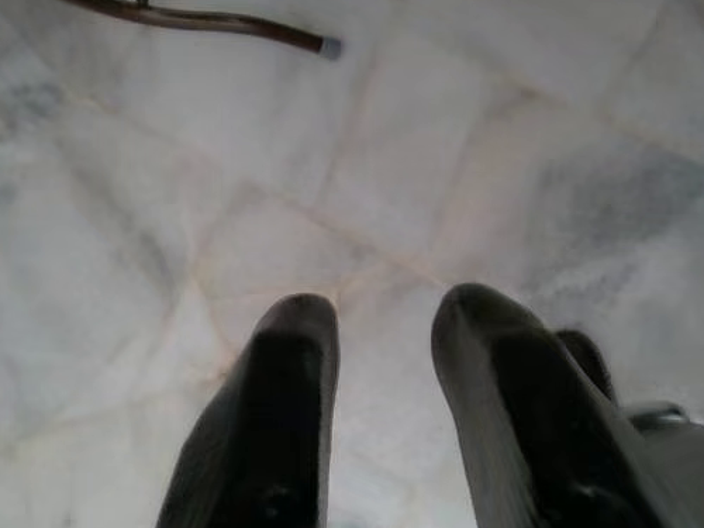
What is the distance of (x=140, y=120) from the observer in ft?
2.698

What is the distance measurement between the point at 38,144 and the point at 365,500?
701mm

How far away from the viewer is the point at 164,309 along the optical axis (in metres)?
0.770

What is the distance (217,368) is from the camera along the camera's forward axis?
29.19 inches

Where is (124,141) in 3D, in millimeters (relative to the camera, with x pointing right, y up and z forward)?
(-329, 176, 824)

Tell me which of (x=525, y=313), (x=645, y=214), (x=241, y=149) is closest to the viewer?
(x=525, y=313)

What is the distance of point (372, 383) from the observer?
2.278ft

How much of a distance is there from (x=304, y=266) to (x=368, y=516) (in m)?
0.314

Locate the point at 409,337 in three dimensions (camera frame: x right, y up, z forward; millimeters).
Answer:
(69, -90, 689)

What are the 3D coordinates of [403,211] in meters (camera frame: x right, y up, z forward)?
(0.064, 0.063, 0.705)

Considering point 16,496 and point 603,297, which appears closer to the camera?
point 603,297

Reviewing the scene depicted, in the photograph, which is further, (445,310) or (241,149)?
(241,149)

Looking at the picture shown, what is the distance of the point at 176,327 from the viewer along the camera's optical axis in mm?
762

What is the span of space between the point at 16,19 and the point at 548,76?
2.633ft

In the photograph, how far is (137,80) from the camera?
32.79 inches

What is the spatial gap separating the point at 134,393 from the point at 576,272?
592mm

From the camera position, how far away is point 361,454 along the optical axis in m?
0.690

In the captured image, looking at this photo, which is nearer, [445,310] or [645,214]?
[445,310]

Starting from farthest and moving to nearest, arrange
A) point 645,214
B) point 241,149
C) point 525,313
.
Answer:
point 241,149
point 645,214
point 525,313

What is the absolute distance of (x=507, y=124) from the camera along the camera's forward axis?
2.257ft

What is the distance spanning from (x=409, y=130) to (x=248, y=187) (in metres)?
0.223

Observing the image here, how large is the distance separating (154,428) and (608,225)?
2.067 ft

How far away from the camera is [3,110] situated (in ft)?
2.878
